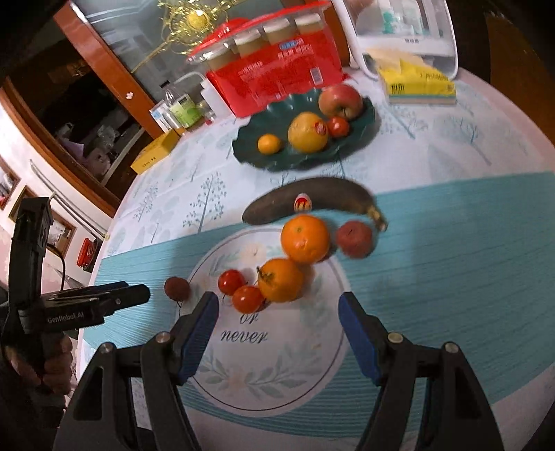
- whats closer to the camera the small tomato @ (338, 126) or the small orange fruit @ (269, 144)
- The small tomato.
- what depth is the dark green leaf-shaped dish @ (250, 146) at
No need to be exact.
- 33 cm.
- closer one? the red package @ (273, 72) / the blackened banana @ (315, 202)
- The blackened banana.
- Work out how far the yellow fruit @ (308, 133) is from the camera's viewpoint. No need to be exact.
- 24 cm.
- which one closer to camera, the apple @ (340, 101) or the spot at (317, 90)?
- The apple @ (340, 101).
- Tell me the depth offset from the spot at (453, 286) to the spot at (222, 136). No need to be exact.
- 31 cm.
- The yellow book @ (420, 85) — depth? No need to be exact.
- 22 cm.
